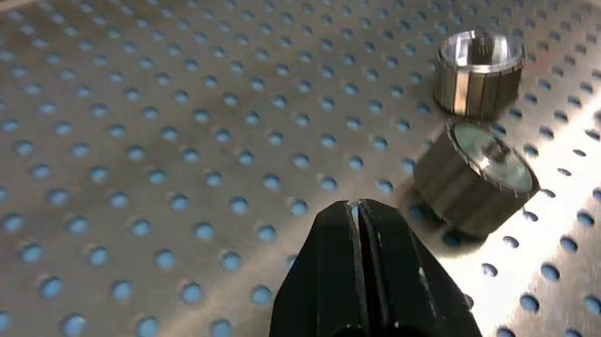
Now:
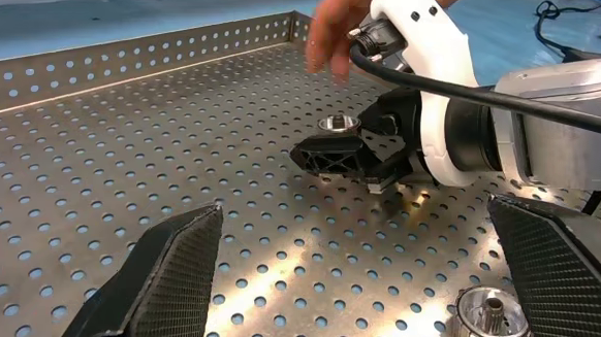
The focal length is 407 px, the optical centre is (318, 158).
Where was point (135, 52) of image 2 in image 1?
out of view
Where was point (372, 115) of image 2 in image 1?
moved
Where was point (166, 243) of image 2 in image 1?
on the gripper
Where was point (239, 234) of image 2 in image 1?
hidden
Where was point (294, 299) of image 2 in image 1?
out of view
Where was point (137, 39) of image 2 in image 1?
out of view
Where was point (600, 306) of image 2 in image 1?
on the gripper
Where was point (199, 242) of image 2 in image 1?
on the gripper
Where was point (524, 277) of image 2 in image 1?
on the gripper
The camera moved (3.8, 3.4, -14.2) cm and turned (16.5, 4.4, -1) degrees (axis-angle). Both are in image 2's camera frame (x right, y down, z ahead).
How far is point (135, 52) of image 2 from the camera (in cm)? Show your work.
Match in image 1: out of view, so can't triangulate
Depth ~ 38.9 cm
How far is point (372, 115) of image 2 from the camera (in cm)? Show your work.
Match in image 1: it moved, so can't triangulate
Depth ~ 26.7 cm
